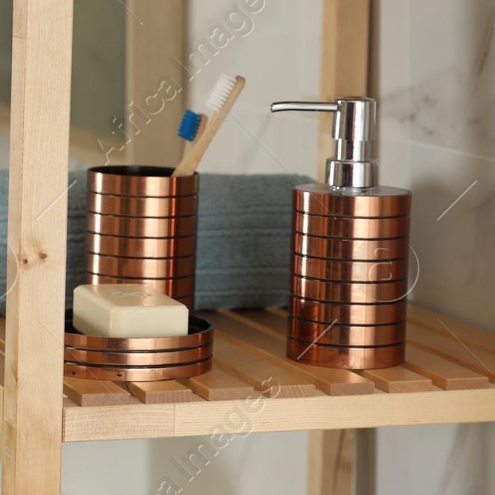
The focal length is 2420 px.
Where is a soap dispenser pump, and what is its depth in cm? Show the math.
Pixel: (349, 250)
Edge pixels: (345, 100), (349, 366)
Apparent size = √((349 − 345)² + (366 − 100)²) = 266 px
True size ≈ 17.1 cm
Depth = focal length × true size ÷ apparent size = 2420 × 17.1 ÷ 266 = 155.6 cm
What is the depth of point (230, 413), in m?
1.458
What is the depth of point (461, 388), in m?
1.515
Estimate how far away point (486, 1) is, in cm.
174.4
